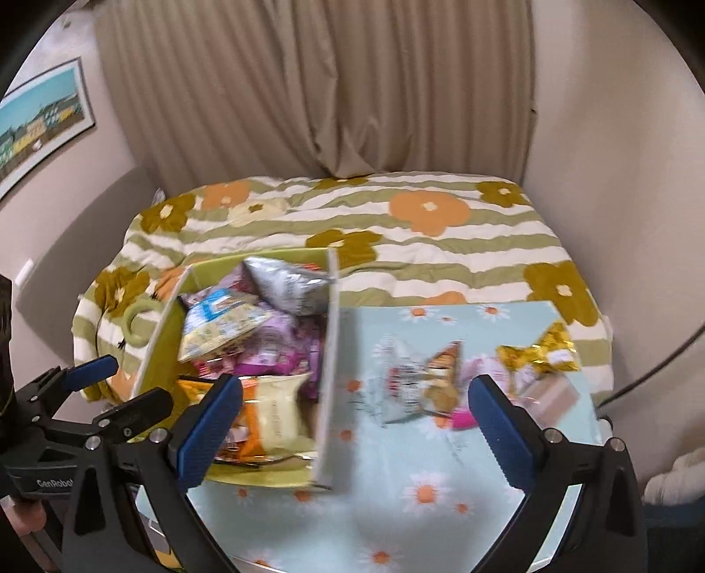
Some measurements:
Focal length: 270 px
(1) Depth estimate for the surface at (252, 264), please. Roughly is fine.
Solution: 335 mm
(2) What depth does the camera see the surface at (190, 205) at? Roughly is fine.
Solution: 1040 mm
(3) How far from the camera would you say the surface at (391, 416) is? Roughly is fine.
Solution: 315 mm
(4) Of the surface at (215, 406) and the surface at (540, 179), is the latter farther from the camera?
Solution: Yes
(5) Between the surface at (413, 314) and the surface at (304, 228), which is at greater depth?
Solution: The surface at (304, 228)
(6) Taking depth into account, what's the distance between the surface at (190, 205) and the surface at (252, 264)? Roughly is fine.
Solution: 1023 mm
